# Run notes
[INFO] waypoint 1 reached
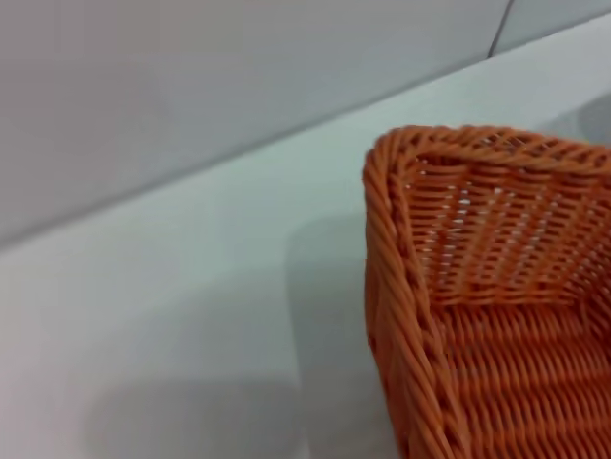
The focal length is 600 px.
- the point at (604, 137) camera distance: 579 millimetres
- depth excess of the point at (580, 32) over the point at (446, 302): 220 millimetres
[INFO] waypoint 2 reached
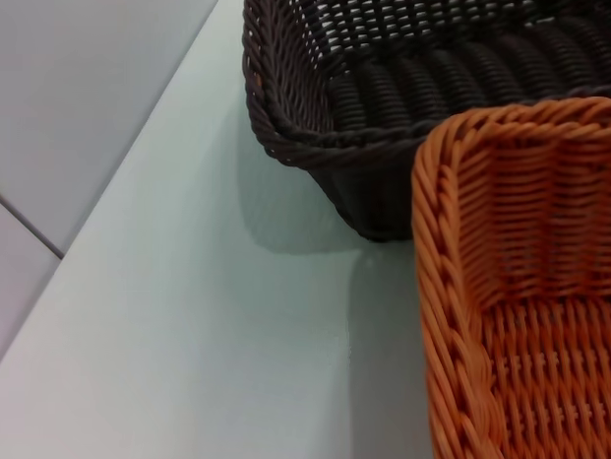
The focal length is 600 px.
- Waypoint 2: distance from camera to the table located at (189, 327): 462 millimetres
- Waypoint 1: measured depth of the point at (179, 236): 470 millimetres
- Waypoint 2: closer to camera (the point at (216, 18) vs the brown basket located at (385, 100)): The brown basket located at (385, 100)
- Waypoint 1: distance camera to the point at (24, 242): 460 millimetres
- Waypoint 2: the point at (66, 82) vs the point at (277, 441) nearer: The point at (277, 441)
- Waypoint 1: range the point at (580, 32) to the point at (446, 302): 402 millimetres
